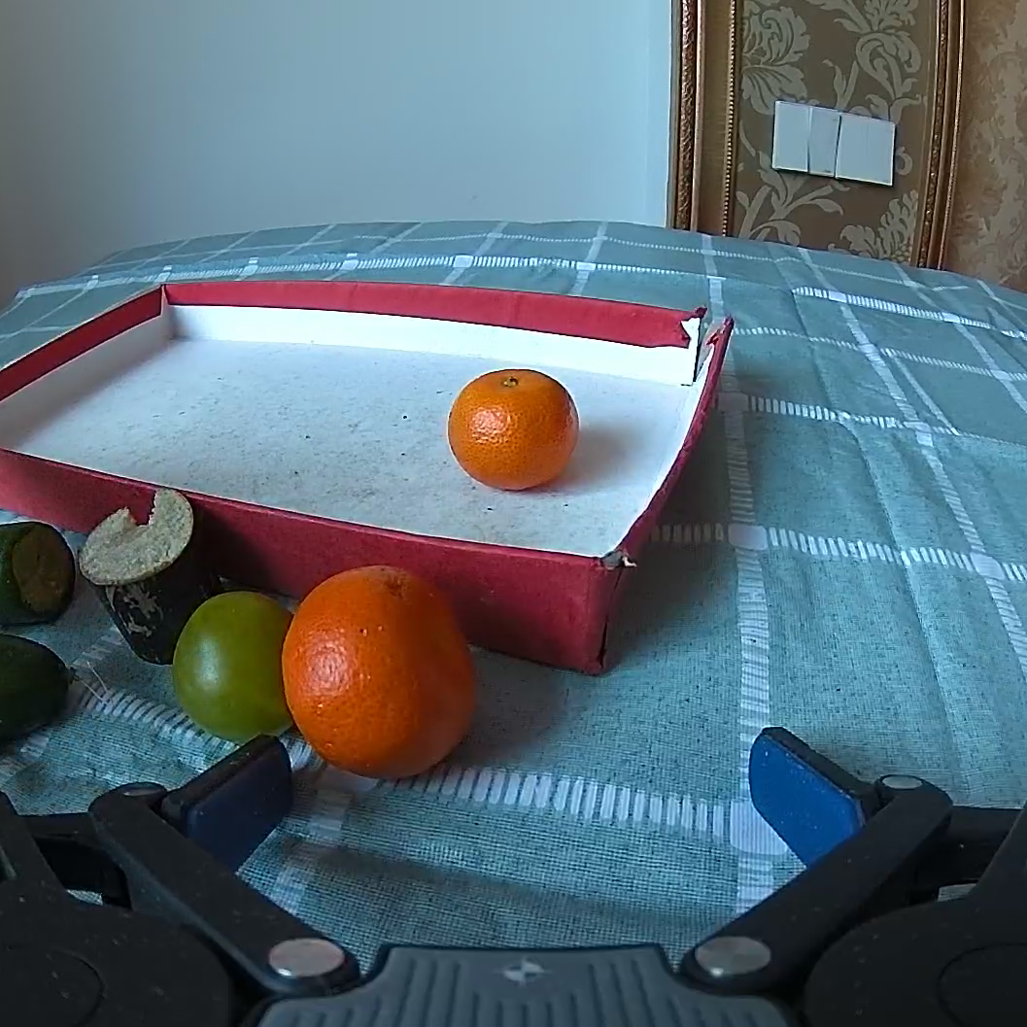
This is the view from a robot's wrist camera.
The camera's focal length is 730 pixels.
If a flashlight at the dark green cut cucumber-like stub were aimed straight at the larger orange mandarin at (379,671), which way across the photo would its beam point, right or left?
right

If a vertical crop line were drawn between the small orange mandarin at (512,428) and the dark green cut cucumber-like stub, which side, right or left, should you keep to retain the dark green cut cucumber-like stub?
left

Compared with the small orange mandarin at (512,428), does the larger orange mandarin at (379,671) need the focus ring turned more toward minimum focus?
yes

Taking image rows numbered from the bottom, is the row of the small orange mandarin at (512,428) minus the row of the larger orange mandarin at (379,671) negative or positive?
positive

